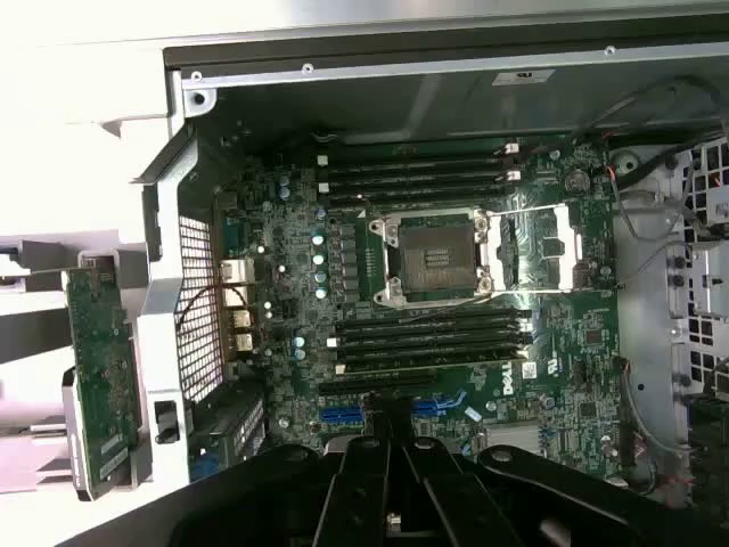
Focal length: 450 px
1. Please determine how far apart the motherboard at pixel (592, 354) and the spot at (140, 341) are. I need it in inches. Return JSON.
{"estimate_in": 12.7}
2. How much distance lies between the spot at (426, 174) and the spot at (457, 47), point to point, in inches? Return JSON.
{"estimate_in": 5.9}
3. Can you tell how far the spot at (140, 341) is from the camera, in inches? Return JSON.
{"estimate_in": 7.9}
